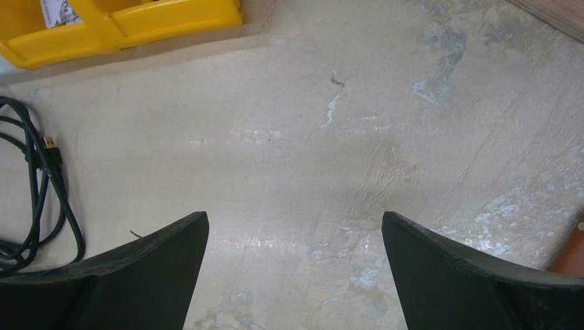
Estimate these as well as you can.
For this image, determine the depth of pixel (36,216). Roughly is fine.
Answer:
13 in.
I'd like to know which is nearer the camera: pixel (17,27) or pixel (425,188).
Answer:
Pixel (425,188).
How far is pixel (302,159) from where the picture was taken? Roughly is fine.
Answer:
10 in.
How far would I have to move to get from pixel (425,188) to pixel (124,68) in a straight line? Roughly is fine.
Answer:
12 in.
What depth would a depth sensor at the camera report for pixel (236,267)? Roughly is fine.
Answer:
11 in.
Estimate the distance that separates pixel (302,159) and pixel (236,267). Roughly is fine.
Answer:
5 in.
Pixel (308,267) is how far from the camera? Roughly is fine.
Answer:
11 in.
